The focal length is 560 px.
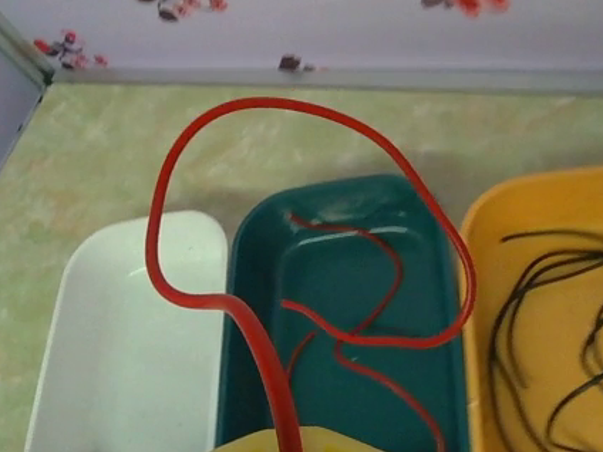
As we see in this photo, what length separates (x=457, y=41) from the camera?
52.0cm

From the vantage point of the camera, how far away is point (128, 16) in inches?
25.14

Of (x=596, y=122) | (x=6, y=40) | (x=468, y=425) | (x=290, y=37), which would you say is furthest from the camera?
(x=6, y=40)

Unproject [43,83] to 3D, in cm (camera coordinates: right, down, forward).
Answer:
(-37.3, -20.6, 78.9)

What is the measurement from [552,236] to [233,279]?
0.793 ft

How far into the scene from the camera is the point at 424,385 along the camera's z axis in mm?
399

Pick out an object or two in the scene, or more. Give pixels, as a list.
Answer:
- red cable (283, 414)

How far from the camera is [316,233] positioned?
0.48 metres

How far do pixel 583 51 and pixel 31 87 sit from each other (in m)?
0.71

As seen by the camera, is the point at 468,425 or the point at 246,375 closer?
the point at 468,425

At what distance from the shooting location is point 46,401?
43.3 cm

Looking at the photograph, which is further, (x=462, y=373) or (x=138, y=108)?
(x=138, y=108)

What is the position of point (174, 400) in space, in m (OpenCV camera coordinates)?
(-0.108, 0.147, 0.460)

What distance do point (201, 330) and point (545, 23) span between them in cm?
39.3

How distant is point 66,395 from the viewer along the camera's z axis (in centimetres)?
45.2

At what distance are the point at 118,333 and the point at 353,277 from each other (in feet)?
0.74

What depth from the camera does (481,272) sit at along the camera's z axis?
0.42 m

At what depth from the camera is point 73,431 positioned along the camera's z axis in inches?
17.72
